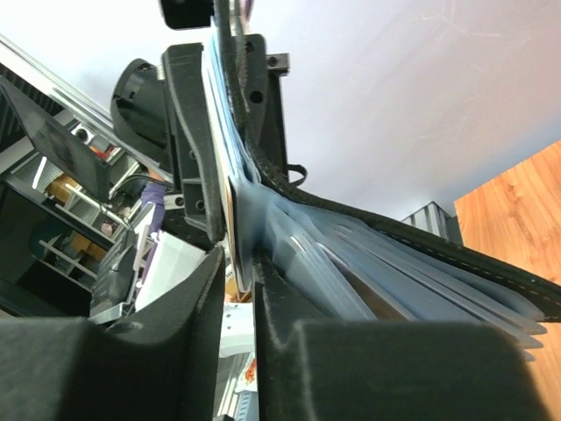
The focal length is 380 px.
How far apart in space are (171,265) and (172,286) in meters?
0.033

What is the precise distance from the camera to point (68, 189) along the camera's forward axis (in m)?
3.934

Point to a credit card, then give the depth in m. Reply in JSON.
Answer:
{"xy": [235, 220], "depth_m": 0.145}

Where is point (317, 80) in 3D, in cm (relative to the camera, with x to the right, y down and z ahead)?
(5.7, -20.4, 59.5)

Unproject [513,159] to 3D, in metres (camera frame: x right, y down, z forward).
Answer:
(0.363, -0.080, 0.612)

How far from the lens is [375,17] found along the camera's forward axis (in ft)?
1.726

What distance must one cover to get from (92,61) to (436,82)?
568 mm

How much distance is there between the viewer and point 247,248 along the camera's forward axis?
14.9 cm

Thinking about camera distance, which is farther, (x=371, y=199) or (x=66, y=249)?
(x=66, y=249)

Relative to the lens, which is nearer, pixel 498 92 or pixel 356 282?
pixel 356 282

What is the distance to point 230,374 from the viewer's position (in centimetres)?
87.9

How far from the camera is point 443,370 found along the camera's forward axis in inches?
1.26

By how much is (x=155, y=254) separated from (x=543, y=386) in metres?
0.404

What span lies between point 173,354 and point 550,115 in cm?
66.6

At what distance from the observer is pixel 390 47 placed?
547mm

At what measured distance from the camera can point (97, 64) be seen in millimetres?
638

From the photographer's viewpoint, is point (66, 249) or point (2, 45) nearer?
point (2, 45)

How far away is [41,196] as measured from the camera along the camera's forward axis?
396.6 cm
